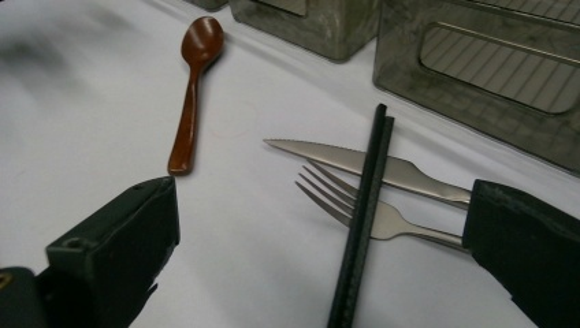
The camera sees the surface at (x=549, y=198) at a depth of 16 cm.
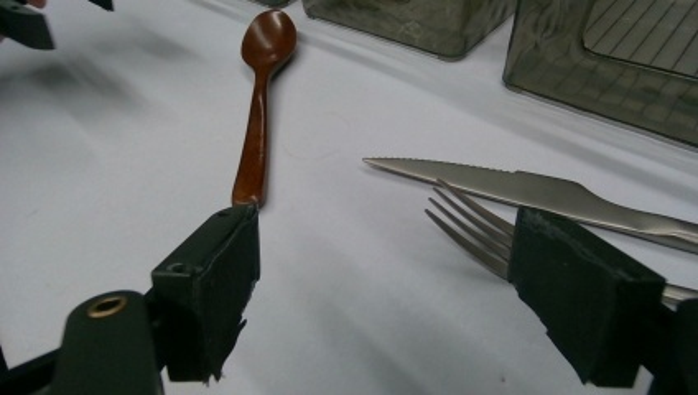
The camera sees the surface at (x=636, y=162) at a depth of 16 cm.
